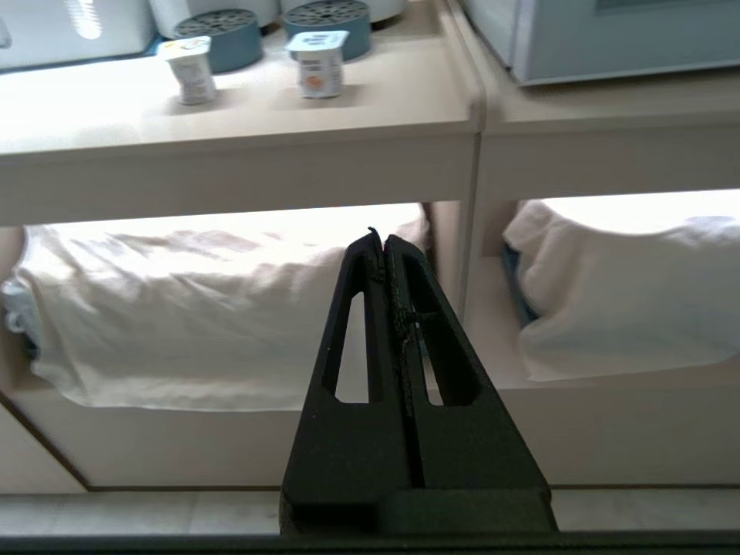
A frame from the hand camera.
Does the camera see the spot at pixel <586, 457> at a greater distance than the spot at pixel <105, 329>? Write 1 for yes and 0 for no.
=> 1
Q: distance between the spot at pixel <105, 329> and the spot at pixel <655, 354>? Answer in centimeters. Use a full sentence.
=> A string stretched from the spot at pixel <105, 329> to the spot at pixel <655, 354> would measure 98.0 centimetres.
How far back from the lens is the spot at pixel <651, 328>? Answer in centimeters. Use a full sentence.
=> Measured from the camera, the spot at pixel <651, 328> is 88.4 centimetres away.
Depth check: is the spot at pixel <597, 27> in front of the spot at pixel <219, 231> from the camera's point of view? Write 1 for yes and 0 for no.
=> 1
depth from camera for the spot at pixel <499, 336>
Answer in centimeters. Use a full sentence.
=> From the viewpoint of this photo, the spot at pixel <499, 336> is 95.3 centimetres away.
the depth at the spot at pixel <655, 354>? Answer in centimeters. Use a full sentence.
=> The spot at pixel <655, 354> appears at a camera distance of 90.1 centimetres.
